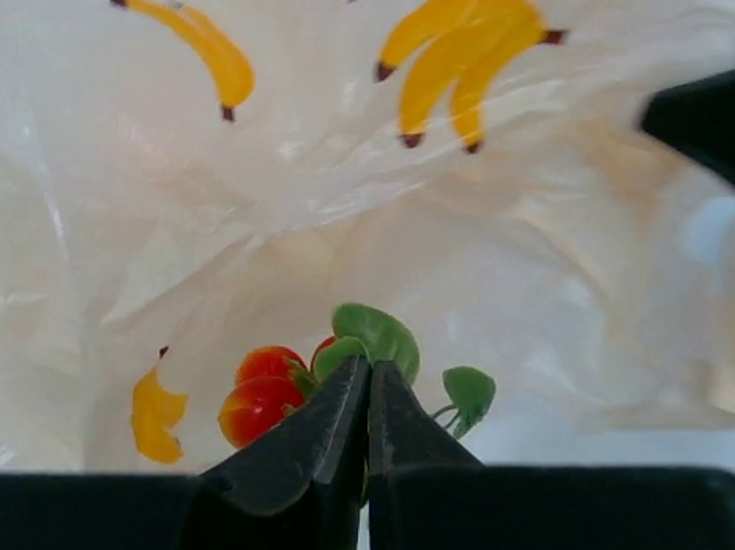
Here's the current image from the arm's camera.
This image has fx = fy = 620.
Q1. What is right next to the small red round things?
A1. Green leaves are right next to the small red round things.

Q2. Depth reading at the surface at (608,512) (centimeters)? Answer in JSON.
A2. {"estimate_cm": 3.1}

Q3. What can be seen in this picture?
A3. Banana pictures on a pale crinkled sheet, red fruit, green leaves, black gripper fingers

Q4. How far is the surface at (380,377) away from the red fruit at (261,393) (centimeters)? Answer in JSON.
A4. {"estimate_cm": 5.0}

Q5. So which is further, the surface at (317,462) or the red fruit at (261,393)? Answer in JSON.
A5. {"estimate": "red fruit at (261,393)"}

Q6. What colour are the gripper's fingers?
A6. Black

Q7. Can you tell me which is farther away, the surface at (663,98) or the surface at (568,449)? Answer in JSON.
A7. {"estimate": "surface at (568,449)"}

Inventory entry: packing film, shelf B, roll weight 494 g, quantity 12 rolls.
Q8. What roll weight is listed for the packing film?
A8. The listed roll weight for the packing film is 494 g.

